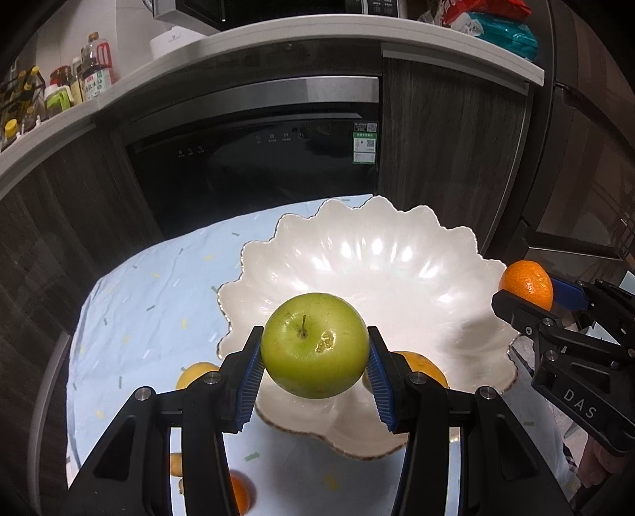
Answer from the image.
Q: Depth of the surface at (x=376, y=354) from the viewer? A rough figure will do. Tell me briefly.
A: Looks like 9 cm.
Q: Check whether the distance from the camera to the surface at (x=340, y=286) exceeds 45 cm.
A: No.
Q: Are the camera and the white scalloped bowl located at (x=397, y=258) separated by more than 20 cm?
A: Yes.
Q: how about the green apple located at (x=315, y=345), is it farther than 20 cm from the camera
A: No.
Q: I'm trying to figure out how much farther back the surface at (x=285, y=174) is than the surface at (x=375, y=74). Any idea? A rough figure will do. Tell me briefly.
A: 17 cm behind.
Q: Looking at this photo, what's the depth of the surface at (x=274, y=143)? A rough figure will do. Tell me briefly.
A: 42 cm from the camera.
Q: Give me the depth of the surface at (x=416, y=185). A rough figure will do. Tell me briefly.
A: Approximately 45 cm.
